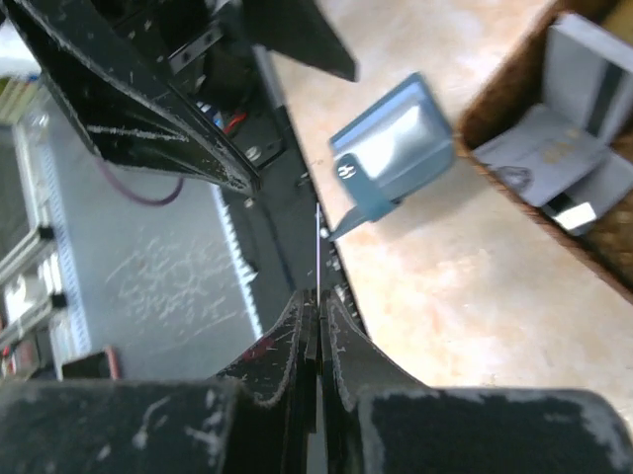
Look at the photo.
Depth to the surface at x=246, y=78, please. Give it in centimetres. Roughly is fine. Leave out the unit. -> 46
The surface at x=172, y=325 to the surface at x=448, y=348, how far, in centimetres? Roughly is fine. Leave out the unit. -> 35
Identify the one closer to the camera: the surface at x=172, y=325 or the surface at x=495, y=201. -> surface at x=495, y=201
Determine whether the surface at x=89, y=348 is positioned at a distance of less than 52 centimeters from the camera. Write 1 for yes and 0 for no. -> 0
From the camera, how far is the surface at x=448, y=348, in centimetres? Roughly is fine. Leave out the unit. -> 35
